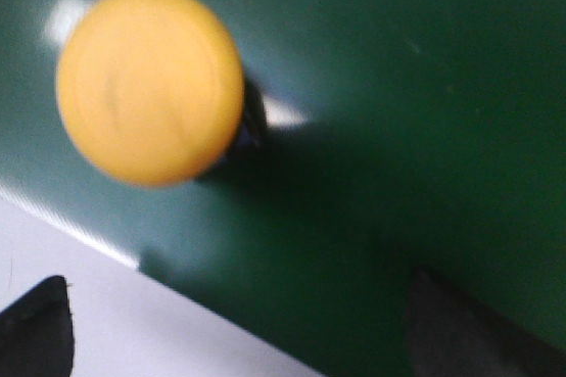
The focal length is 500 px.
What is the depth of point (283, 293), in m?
0.18
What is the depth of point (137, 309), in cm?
25.3
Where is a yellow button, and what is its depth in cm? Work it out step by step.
Position in the image: (151, 75)
Edge pixels: (74, 30), (229, 143)
Size in the image = √((229 − 74)² + (143 − 30)²) = 192 px
Physical size ≈ 3.8 cm
Distance = focal length × physical size / size in the image = 500 × 3.8 / 192 = 9.9 cm
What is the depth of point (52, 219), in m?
0.18
